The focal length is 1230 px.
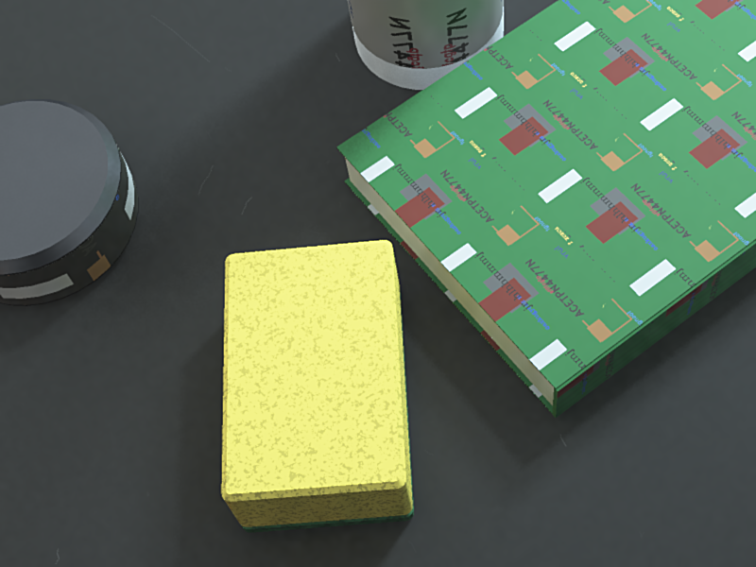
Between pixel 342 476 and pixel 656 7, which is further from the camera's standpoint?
pixel 656 7

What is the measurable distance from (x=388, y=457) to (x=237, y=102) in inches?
7.93

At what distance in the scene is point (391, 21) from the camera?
504 millimetres

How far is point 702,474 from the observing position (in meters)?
0.446

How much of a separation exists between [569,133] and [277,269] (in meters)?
0.130

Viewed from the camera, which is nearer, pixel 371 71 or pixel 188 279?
pixel 188 279

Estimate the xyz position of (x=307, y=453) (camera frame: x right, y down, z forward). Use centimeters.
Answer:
(-2.4, 5.9, 42.4)

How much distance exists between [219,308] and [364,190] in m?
0.077

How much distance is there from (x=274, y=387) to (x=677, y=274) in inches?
6.09

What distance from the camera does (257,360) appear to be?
442mm

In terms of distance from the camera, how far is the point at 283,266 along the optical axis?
1.509 ft

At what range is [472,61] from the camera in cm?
51.3

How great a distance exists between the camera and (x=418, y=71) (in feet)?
1.738

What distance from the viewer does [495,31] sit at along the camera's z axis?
0.533 meters

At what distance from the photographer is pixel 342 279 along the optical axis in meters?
0.455

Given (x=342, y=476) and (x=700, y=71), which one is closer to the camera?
(x=342, y=476)

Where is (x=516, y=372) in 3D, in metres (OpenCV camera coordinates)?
(0.053, 0.034, 0.471)

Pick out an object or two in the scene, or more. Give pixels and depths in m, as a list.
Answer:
- sponge (315, 388): 0.435 m
